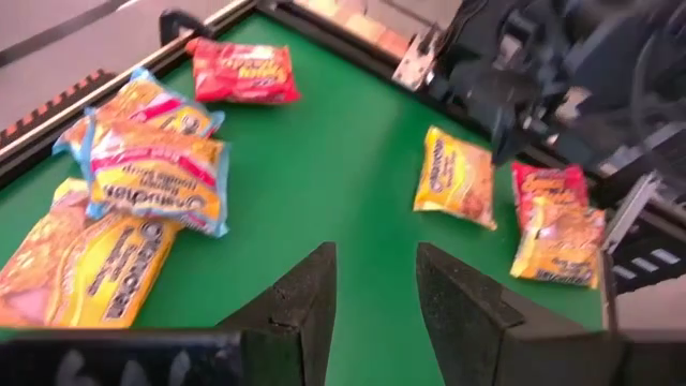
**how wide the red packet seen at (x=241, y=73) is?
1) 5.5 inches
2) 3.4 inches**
1

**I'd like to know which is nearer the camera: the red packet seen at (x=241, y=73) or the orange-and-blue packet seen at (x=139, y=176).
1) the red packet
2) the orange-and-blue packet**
2

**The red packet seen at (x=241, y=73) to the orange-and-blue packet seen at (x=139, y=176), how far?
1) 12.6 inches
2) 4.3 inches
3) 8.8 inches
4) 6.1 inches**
3

